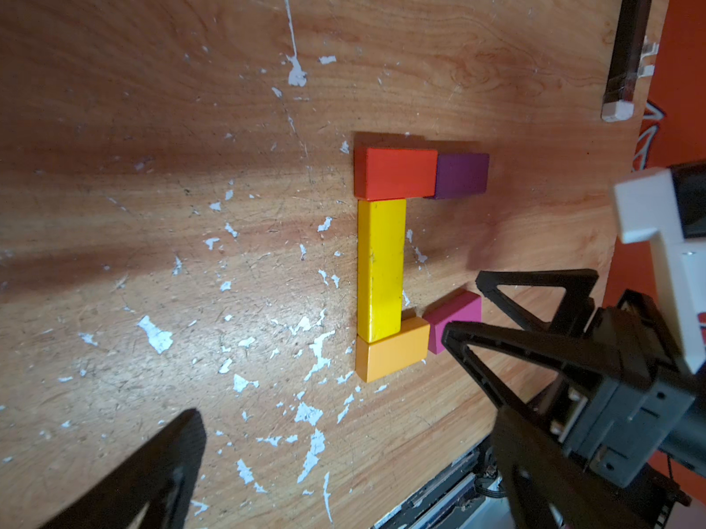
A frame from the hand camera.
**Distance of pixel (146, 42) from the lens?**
11.4 cm

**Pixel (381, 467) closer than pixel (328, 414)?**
nope

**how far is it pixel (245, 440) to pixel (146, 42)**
19.6 cm

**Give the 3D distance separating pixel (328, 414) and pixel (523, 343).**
13.7 cm

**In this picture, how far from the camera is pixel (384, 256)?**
19.4 cm

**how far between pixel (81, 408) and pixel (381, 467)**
22.9 cm

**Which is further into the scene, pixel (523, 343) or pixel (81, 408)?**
pixel (523, 343)

